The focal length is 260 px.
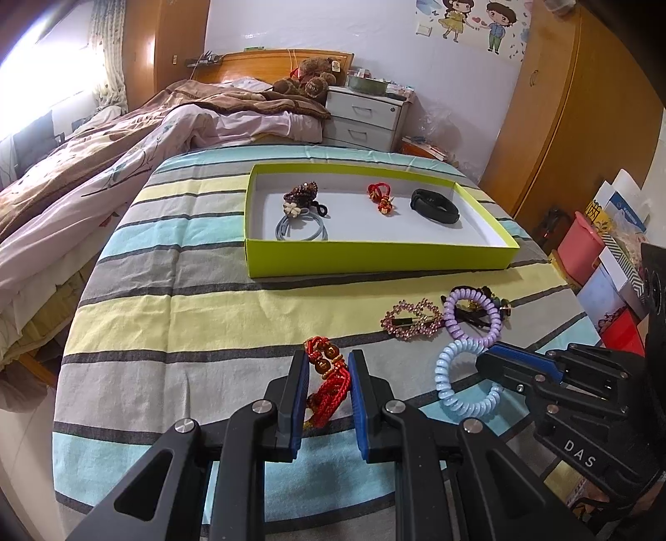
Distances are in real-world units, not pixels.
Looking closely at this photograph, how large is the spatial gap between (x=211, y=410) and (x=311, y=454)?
5.8cm

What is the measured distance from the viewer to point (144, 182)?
1.500 ft

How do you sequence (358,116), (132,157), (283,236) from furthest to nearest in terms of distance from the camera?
1. (358,116)
2. (132,157)
3. (283,236)

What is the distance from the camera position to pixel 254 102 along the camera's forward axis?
0.96 m

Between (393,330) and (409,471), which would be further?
(393,330)

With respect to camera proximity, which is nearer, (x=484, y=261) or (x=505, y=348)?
(x=505, y=348)

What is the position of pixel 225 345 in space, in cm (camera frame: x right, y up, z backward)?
(-6.4, -3.3, -14.5)

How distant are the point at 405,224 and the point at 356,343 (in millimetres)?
159

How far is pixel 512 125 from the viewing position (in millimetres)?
911

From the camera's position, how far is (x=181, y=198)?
0.24 m

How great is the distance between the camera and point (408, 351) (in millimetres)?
162

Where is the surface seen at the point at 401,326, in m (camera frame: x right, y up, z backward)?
(0.048, -0.024, -0.168)

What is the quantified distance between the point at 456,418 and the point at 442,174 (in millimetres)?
440

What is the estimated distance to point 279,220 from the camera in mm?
233

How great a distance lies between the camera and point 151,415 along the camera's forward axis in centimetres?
10.3

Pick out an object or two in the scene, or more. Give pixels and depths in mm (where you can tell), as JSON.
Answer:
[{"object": "black band", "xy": [435, 206]}, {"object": "red braided bracelet", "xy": [328, 379]}, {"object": "teddy bear", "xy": [311, 81], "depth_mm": 978}, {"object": "white nightstand", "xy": [362, 121], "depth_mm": 1087}, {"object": "red knot", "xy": [381, 198], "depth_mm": 281}, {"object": "lime green tray", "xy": [374, 262], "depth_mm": 194}]

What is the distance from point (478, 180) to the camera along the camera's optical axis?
1.42 metres

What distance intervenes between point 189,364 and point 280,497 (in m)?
0.09
